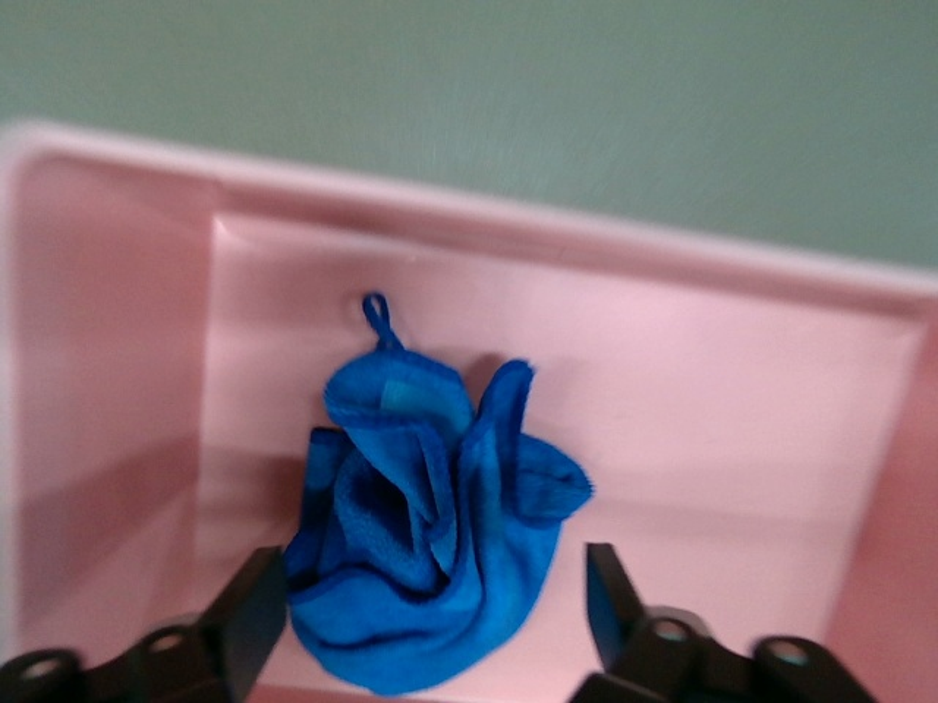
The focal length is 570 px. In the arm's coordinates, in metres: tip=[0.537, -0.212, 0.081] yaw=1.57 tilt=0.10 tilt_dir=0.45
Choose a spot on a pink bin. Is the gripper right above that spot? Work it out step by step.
Pink bin: pixel (740, 391)
Going straight down, the gripper lands at: (435, 500)
Offset right in the picture ≈ 0.132 m
Offset up in the picture ≈ 0.024 m
Picture right, in the arm's axes = (cos(yaw), sin(yaw)) = (cos(1.57), sin(1.57)) = (0.001, 1.000)
Picture up, in the arm's axes = (-sin(yaw), cos(yaw)) = (-1.000, 0.001)
Move = offset right * picture right + offset up * picture up = 0.132 * (0.001, 1.000) + 0.024 * (-1.000, 0.001) = (-0.024, 0.132) m
New position = tip + move = (0.537, -0.212) + (-0.024, 0.132) = (0.513, -0.080) m
Distance to move = sqrt((-0.024)^2 + 0.132^2) = 0.134 m
Lined up (within 0.02 m)? 0.134 >= 0.02, so no
